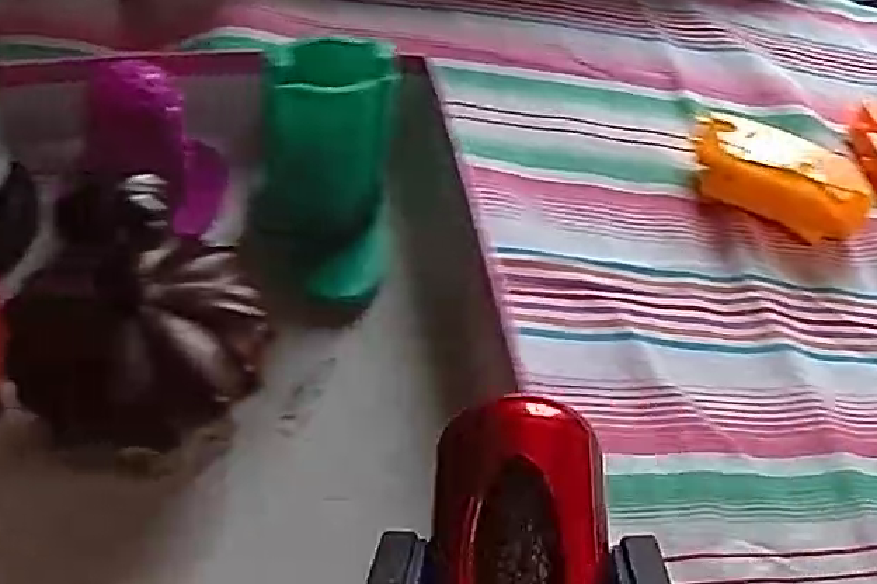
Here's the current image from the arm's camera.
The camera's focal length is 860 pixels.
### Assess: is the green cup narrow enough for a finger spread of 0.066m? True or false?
True.

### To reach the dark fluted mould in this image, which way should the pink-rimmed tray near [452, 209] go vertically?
Down.

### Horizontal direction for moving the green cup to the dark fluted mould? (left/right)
Left.

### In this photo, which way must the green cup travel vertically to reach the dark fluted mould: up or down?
Down.

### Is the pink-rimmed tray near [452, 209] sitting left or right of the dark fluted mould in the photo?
Right.

